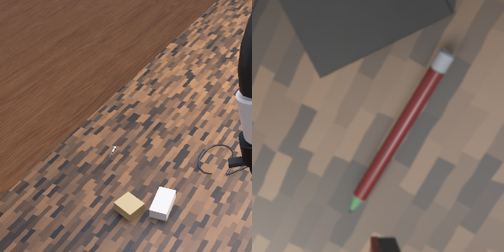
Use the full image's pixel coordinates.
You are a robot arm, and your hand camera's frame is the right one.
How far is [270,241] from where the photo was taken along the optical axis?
1.046ft

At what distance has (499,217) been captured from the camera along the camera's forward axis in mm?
292

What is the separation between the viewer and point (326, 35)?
0.699 ft

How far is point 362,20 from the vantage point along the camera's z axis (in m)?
0.209

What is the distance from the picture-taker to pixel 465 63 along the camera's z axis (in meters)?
0.267
